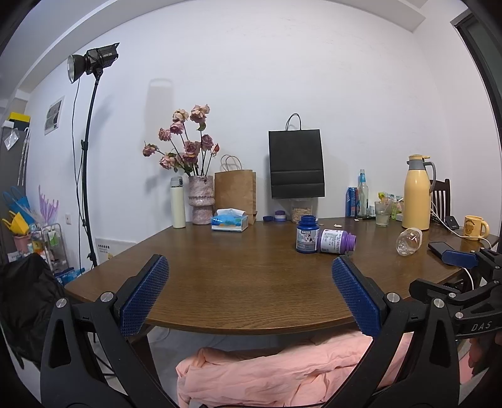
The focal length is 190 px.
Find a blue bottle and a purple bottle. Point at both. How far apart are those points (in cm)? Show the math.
Blue bottle: at (307, 230), depth ≈ 49.4 cm
Purple bottle: at (332, 241), depth ≈ 46.2 cm
Offset across the image ≈ 6.6 cm
Depth offset = 49.4 − 46.2 = 3.2 cm
Total distance = √(offset across the image² + depth offset²) = √(6.6² + 3.2²) = 7.3 cm
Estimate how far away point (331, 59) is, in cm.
91.5
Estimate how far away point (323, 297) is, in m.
0.28
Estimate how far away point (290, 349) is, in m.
0.27
